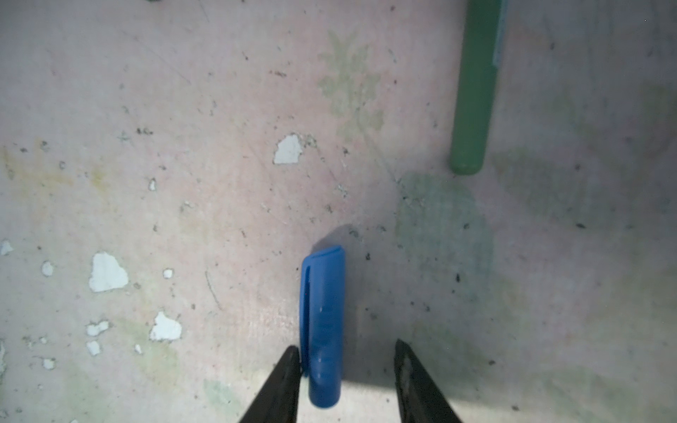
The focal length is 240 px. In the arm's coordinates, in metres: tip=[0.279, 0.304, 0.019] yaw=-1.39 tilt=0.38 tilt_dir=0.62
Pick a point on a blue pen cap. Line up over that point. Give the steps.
Blue pen cap: at (324, 312)
Spot straight below the gripper: (341, 358)
Offset right in the image ≈ -0.007 m
Offset up in the image ≈ 0.020 m
Image right, in the arm's axes = (cos(yaw), sin(yaw)) = (cos(-1.39), sin(-1.39)) = (0.180, -0.984)
Image up, in the arm's axes = (-sin(yaw), cos(yaw)) = (0.984, 0.180)
Move = offset right × image right + offset up × image up = -0.007 × (0.180, -0.984) + 0.020 × (0.984, 0.180) = (0.018, 0.010) m
New position = tip + move = (0.279, 0.304) + (0.018, 0.010) = (0.297, 0.314) m
Length of the move = √(0.018² + 0.010²) = 0.021 m
Lined up already (within 0.02 m)? 0.021 ≥ 0.02, so no
